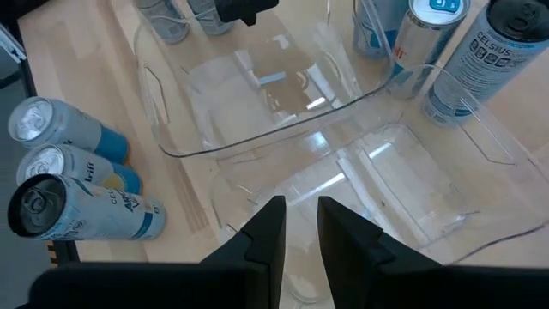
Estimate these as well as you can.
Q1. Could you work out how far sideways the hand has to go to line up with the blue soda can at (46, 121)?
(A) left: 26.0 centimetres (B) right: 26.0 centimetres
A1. (A) left: 26.0 centimetres

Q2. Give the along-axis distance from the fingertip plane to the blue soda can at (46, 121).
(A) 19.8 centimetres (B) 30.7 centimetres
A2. (A) 19.8 centimetres

